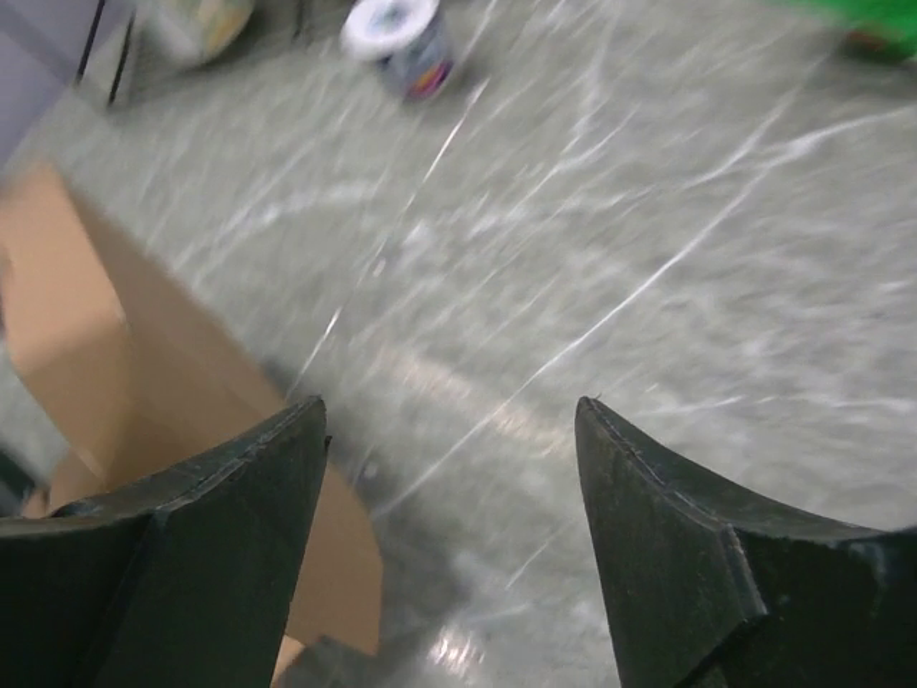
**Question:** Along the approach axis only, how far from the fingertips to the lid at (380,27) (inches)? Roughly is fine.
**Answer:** around 14 inches

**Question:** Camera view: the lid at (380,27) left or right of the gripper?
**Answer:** left

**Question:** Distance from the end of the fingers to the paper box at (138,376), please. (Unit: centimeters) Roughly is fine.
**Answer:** around 9 centimeters

